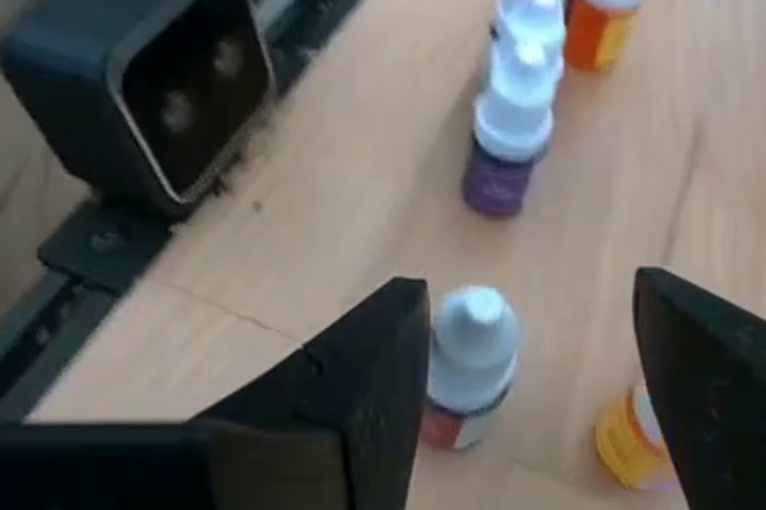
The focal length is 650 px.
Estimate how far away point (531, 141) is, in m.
0.143
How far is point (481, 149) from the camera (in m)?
0.149
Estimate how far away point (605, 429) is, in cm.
13.1
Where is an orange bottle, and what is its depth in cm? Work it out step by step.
Pixel: (627, 439)
Edge pixels: (612, 398), (645, 490)
Size in the image = √((645 - 612)² + (490 - 398)²) = 98 px
Actual size ≈ 1.9 cm
Distance = focal length × actual size / size in the image = 650 × 1.9 / 98 = 12.6 cm
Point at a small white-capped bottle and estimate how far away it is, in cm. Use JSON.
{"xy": [469, 363], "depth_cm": 10.5}
